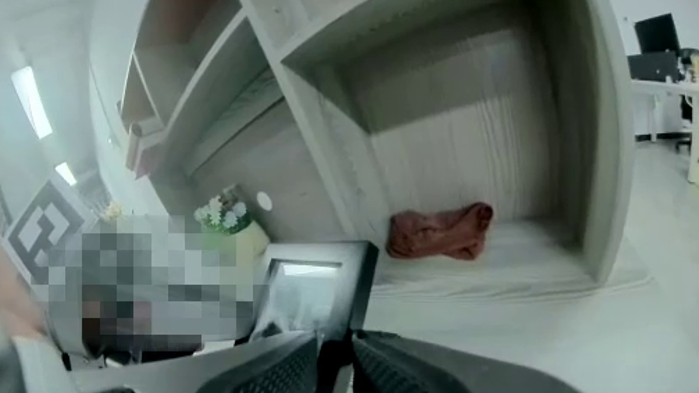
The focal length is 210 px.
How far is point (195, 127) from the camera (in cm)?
37.2
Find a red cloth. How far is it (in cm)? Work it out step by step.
Location: (441, 231)
Edges: (389, 231), (487, 231)
Size in the image = 487 - 389 = 98 px
True size: about 13.0 cm
Depth = focal length * true size / size in the image = 210 * 13.0 / 98 = 27.9 cm
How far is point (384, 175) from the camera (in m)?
0.313
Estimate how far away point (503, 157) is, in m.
0.216
